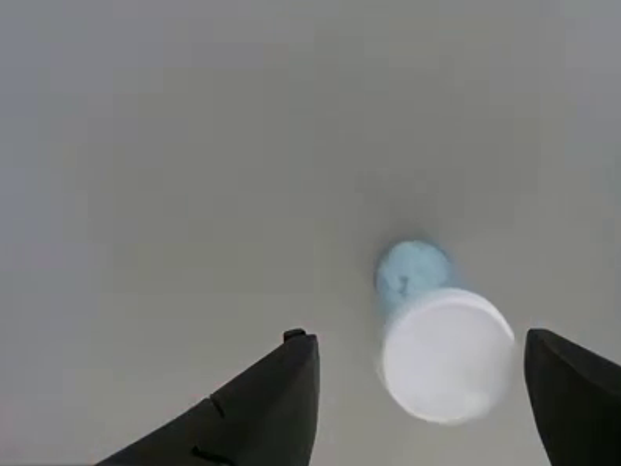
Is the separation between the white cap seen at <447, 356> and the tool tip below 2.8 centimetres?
Yes.
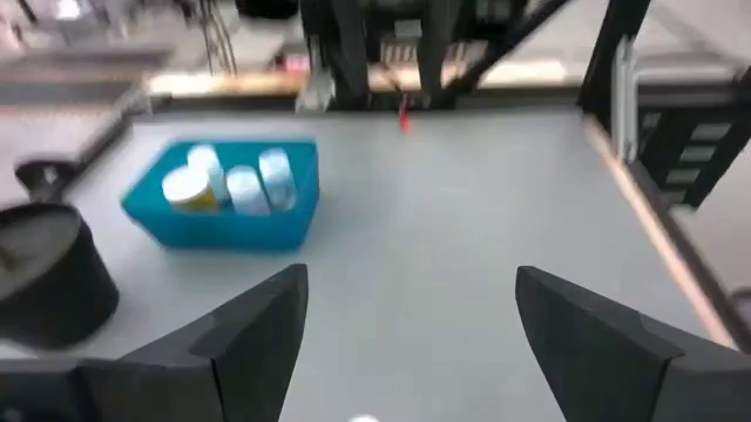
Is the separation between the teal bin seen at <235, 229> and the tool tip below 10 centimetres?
No.
